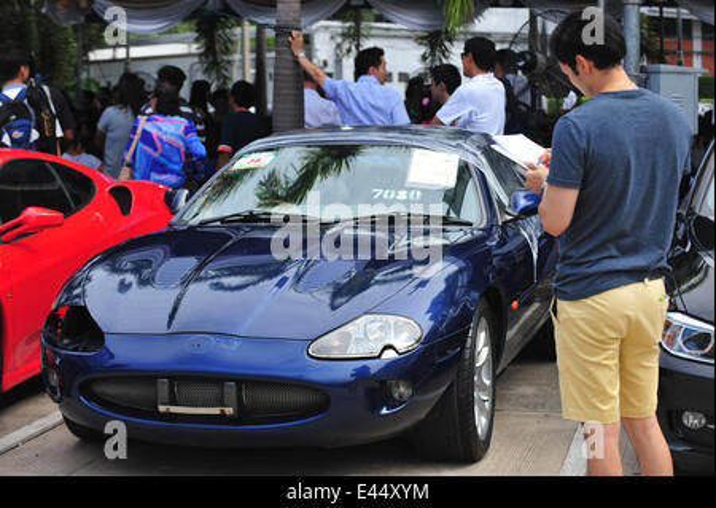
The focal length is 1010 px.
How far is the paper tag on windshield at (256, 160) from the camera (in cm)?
555.5
